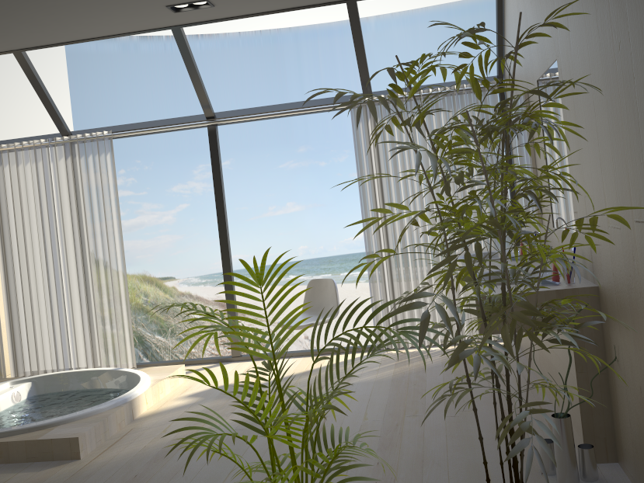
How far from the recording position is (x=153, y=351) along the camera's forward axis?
15.6 metres

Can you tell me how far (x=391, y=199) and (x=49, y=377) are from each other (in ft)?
10.1

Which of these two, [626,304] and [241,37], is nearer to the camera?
[626,304]

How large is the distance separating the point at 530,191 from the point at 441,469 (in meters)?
1.75

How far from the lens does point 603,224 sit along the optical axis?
2765 mm

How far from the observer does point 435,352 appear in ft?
18.1

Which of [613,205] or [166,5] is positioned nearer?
[613,205]

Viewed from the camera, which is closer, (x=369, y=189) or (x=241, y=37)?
(x=369, y=189)

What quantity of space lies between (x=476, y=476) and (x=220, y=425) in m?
1.74

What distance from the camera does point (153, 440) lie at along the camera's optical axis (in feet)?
13.4

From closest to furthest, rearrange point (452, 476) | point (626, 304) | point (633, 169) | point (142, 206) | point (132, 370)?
point (633, 169), point (626, 304), point (452, 476), point (132, 370), point (142, 206)

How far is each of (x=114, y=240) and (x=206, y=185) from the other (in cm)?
1004

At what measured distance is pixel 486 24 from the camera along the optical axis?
15008 mm

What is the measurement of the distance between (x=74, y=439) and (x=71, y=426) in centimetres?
24

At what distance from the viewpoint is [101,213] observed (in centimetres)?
600

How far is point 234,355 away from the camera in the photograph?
6.02 metres

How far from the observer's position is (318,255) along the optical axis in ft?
53.2

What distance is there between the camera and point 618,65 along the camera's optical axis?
2.29 meters

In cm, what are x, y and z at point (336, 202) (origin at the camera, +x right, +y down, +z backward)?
(35, -93, -1611)

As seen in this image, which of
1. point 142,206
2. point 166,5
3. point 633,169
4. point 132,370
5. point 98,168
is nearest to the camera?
point 633,169

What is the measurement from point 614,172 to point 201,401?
331cm

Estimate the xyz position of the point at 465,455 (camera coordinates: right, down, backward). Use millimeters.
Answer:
(683, 1014, -3323)

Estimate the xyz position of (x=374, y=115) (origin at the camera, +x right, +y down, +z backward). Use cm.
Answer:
(14, -33, -178)
